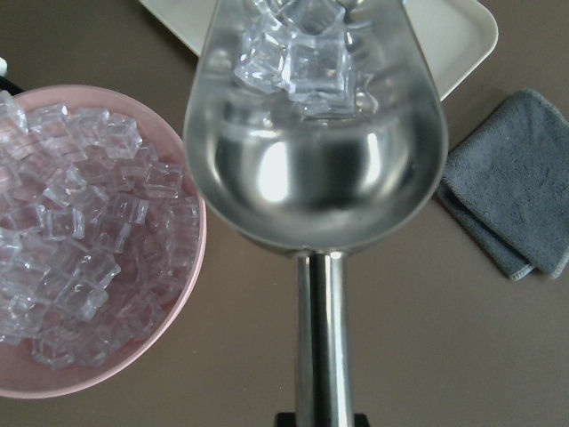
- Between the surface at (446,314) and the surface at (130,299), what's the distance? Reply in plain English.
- It's about 24.7 centimetres.
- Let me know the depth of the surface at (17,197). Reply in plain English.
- Around 30.6 centimetres.
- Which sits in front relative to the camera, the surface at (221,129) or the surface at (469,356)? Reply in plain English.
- The surface at (221,129) is in front.
